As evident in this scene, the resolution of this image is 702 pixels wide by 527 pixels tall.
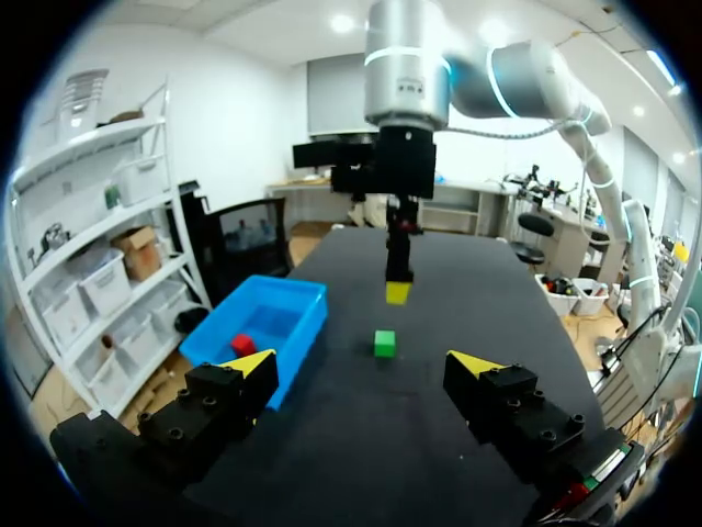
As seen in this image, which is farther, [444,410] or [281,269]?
[281,269]

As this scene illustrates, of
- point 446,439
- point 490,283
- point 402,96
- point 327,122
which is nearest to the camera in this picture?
point 402,96

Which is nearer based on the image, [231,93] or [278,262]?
[278,262]

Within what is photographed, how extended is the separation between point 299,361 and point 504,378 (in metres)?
0.318

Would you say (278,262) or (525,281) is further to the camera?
(278,262)

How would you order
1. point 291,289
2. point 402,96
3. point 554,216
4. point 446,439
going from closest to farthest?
point 402,96 → point 446,439 → point 291,289 → point 554,216

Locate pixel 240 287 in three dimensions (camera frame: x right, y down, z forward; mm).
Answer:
(-231, 35, 403)

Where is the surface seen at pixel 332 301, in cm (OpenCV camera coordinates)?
(-6.0, 7.0, 48.9)

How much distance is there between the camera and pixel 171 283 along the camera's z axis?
117.2 cm

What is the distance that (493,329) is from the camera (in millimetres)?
389

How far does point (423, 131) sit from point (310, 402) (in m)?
0.356

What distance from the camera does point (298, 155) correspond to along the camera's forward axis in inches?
111.47

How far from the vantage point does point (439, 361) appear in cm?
33.5

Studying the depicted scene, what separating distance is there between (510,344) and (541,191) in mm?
1997

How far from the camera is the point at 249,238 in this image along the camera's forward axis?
44.05 inches

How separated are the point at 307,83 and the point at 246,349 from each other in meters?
3.827

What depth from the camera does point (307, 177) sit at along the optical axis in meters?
2.842

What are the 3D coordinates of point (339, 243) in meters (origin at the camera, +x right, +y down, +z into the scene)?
(-0.074, -0.087, 0.789)

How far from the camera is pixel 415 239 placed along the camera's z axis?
807 millimetres

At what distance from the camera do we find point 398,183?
0.216 metres

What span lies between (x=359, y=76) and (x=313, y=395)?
370.1 cm

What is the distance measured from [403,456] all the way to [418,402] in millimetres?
84

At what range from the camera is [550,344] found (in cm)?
33.0
